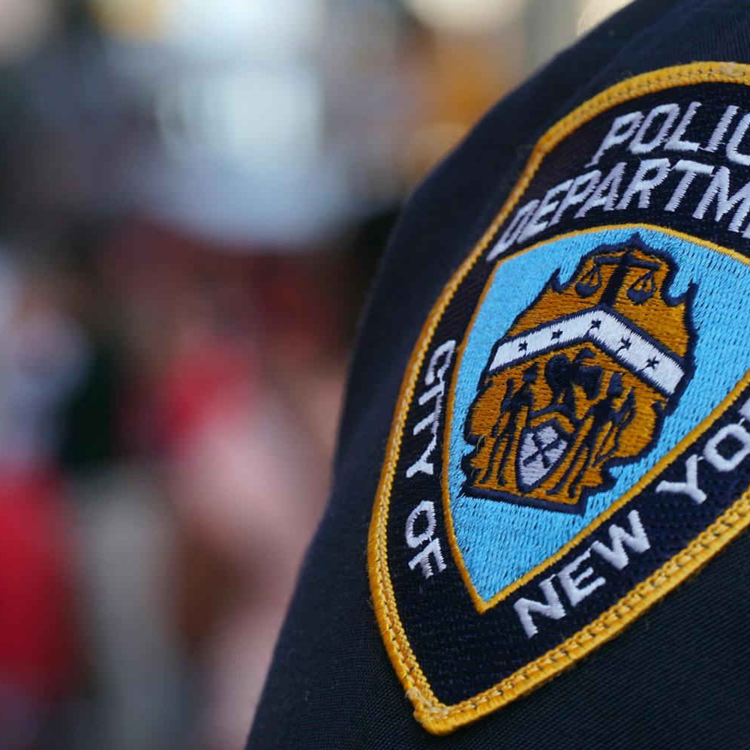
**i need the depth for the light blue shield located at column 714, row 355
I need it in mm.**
About 354 mm.

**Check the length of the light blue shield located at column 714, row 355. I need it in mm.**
That's around 70 mm.

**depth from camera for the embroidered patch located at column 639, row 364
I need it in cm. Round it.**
I'd say 36 cm.

